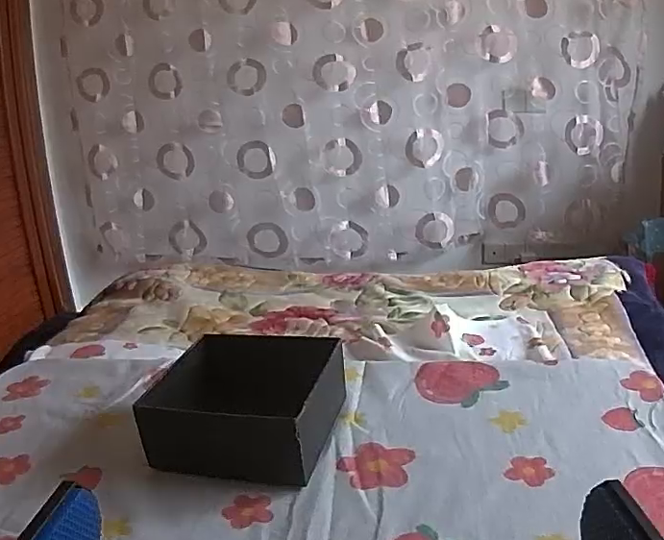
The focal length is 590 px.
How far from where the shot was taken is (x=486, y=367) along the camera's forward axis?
526mm

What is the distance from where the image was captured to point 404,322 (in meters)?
1.28

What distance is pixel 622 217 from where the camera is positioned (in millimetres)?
2143

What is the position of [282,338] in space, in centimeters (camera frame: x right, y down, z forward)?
(-4.1, 5.7, 48.7)

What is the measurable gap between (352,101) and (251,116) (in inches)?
15.06

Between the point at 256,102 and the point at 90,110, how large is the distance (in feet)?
2.27

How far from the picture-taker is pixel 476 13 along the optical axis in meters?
1.98

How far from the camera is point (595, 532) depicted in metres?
0.09

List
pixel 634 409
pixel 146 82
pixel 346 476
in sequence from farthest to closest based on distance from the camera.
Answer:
pixel 146 82 > pixel 634 409 > pixel 346 476

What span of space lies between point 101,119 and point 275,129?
72.4cm

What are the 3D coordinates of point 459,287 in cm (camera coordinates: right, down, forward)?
(31.8, 4.2, 145.2)

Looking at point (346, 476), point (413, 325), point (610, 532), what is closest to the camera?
point (610, 532)

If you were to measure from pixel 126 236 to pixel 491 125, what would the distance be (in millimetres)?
1520

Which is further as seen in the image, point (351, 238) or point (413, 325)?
point (351, 238)

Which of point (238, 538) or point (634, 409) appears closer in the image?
point (238, 538)

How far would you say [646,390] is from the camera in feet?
1.49

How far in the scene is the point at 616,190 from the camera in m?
2.11

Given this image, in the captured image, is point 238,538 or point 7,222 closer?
point 238,538

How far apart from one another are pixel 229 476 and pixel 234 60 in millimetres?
1985

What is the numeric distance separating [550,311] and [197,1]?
5.559 feet

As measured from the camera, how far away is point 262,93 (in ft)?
7.05

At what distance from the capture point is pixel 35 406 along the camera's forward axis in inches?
20.38

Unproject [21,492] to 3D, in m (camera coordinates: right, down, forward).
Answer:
(-0.241, 0.166, 0.386)
